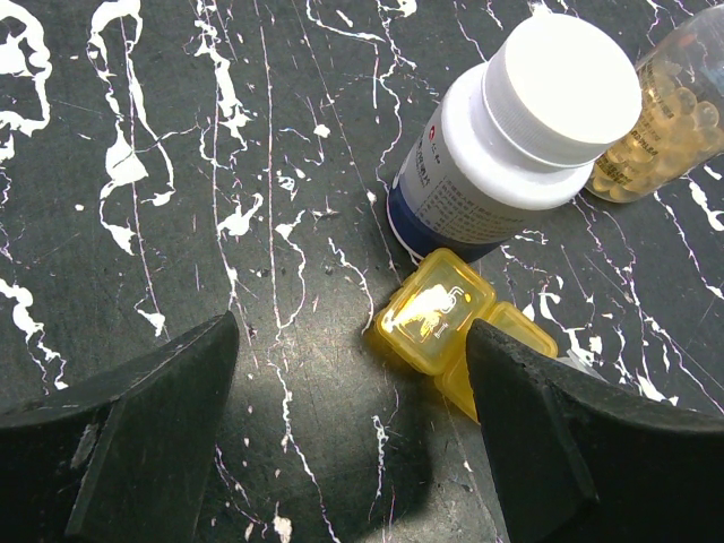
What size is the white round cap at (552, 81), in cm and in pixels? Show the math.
True span ≈ 3.7 cm
Edges: (508, 37), (613, 143)
Span in pixels = √((613 - 508)² + (143 - 37)²) = 149 px
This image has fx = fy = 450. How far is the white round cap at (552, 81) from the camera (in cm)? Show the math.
Distance from the camera = focal length · true span / span in pixels = 450 · 3.7 / 149 = 11.2 cm
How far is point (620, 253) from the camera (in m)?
0.206
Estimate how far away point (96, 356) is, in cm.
14.8
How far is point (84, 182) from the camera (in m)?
0.163
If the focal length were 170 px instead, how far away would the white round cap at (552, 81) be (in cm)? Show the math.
Distance from the camera = focal length · true span / span in pixels = 170 · 3.7 / 149 = 4.2 cm
